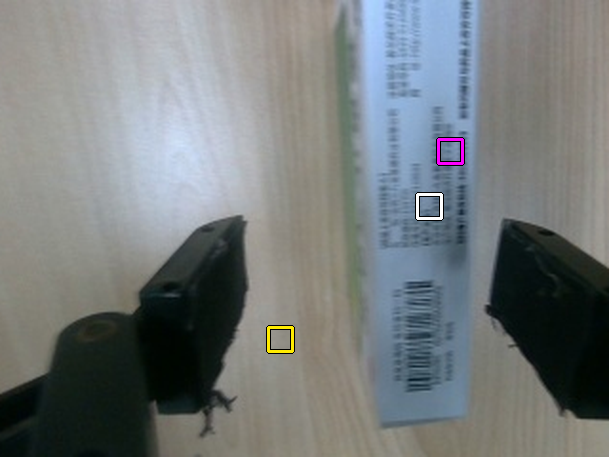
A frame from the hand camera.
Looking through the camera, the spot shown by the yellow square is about 226 mm away.
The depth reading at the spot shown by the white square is 108 mm.
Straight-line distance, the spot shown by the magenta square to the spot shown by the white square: 15 mm.
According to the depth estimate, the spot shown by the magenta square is 104 mm from the camera.
